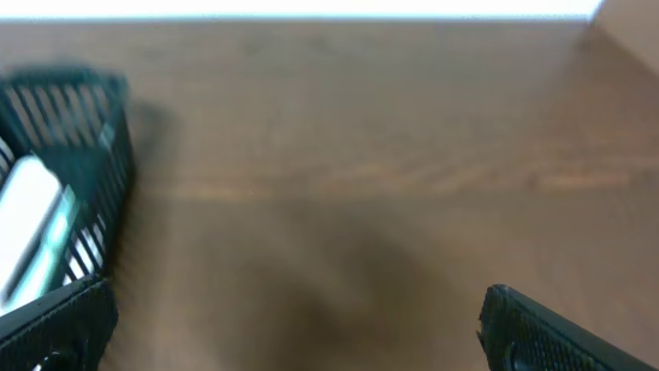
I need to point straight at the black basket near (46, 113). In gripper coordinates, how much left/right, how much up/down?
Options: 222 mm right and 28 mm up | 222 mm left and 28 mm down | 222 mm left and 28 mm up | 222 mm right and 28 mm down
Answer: 222 mm left and 28 mm down
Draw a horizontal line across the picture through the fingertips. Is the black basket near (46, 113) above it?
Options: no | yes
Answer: yes
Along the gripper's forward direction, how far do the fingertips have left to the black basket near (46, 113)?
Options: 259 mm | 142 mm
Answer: 259 mm
